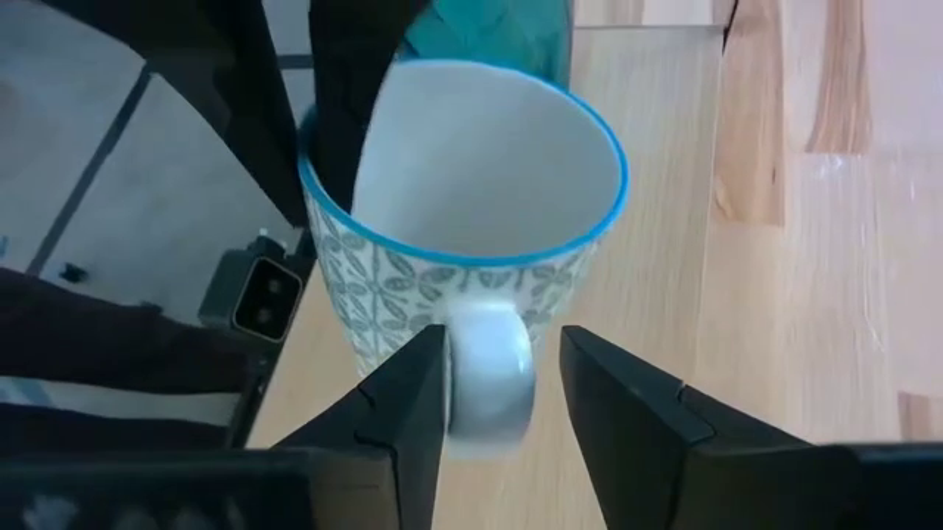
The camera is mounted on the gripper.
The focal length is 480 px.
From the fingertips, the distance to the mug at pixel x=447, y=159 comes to 6.7 cm.
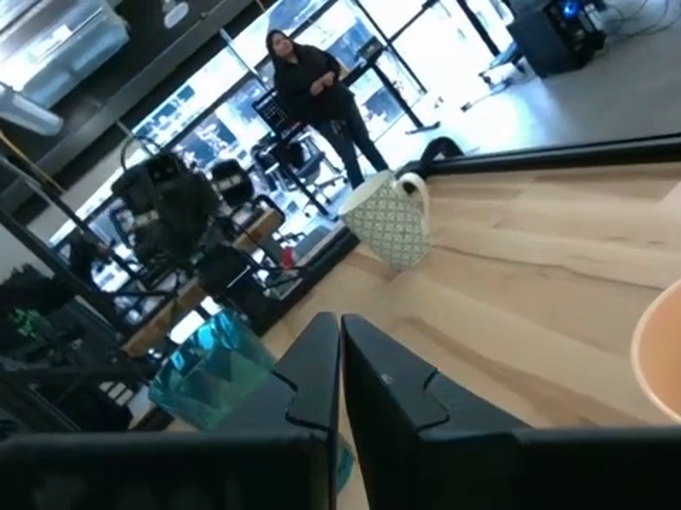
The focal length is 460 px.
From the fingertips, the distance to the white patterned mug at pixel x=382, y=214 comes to 44.9 cm.
